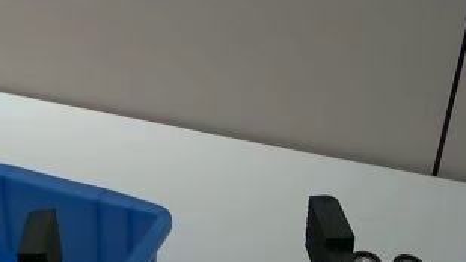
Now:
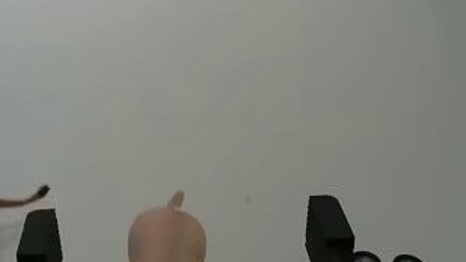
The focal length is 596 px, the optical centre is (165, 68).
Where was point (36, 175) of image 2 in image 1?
out of view
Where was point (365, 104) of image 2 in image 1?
out of view
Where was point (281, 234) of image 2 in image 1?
out of view
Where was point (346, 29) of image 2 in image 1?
out of view
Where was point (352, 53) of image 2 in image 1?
out of view
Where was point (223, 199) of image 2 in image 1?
out of view
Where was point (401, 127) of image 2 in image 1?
out of view
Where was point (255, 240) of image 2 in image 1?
out of view
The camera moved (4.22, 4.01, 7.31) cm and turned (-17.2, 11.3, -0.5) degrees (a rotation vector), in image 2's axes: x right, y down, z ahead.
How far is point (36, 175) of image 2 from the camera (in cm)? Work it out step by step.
Match in image 1: out of view, so can't triangulate
Depth ≈ 29.1 cm
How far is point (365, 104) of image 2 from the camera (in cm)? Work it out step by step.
Match in image 1: out of view, so can't triangulate
Depth ≈ 36.0 cm
